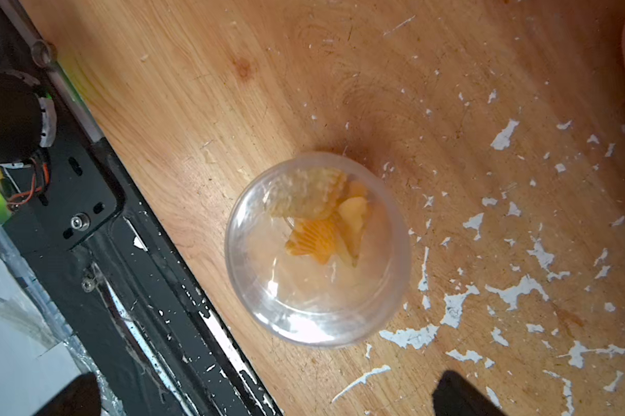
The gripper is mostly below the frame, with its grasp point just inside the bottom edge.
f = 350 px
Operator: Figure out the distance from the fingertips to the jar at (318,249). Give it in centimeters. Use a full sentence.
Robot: The jar at (318,249) is located 4.3 cm from the end effector's fingertips.
